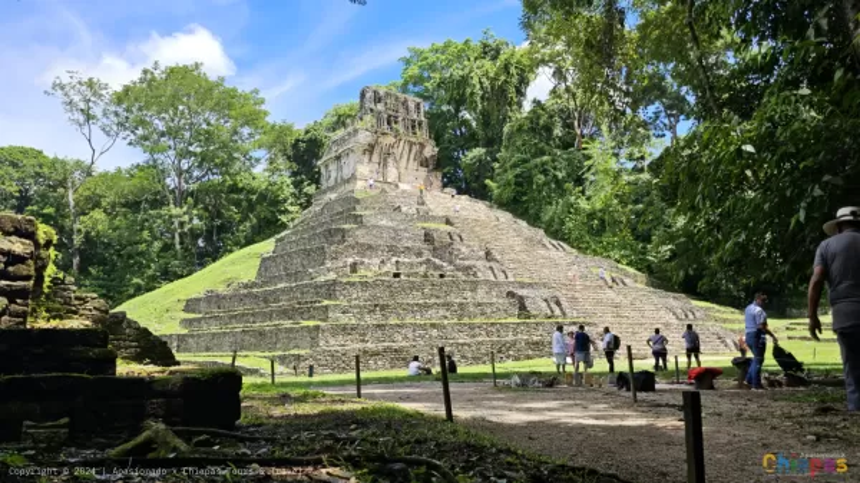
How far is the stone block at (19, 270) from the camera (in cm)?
773.4
